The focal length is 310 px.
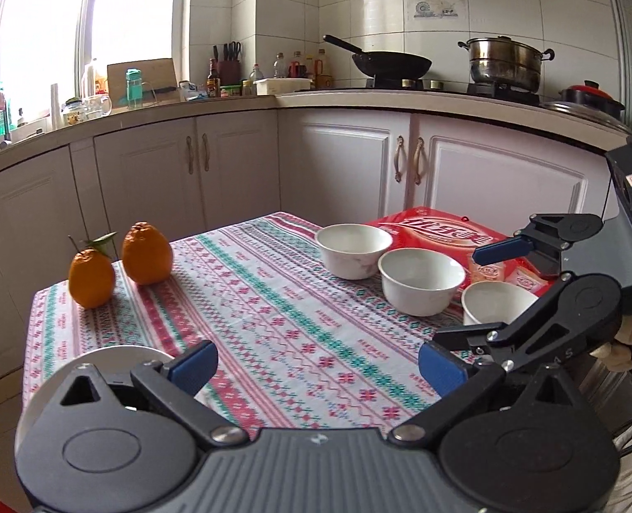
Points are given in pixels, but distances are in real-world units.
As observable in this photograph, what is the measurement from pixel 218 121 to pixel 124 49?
0.805 meters

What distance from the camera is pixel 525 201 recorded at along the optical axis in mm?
658

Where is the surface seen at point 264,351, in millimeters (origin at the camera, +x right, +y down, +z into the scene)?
(-54, 99, 308)

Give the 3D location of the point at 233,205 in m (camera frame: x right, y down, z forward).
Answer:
(-0.338, -0.212, 1.234)

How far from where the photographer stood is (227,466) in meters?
0.044

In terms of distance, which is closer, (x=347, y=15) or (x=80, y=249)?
(x=80, y=249)

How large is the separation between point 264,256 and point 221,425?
0.449 metres

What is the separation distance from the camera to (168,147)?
95.3cm

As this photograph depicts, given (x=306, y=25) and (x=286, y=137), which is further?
(x=306, y=25)

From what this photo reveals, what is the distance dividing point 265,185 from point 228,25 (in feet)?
3.309

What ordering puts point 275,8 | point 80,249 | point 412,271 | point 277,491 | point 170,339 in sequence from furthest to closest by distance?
1. point 275,8
2. point 80,249
3. point 412,271
4. point 170,339
5. point 277,491

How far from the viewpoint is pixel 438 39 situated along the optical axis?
102.8cm

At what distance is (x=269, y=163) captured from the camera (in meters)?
1.282

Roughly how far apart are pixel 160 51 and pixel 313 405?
1.755 m

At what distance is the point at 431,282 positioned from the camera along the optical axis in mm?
397

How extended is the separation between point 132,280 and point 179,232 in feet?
2.483

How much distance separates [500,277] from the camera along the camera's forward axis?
1.553 ft

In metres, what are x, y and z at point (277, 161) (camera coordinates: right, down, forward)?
(-0.169, -0.419, 1.309)

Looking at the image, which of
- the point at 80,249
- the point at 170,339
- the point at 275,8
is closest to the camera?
the point at 170,339

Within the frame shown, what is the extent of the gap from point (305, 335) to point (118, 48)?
166.0 centimetres

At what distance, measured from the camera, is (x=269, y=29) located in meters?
1.248

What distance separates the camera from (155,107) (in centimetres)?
83.6

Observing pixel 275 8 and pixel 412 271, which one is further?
pixel 275 8
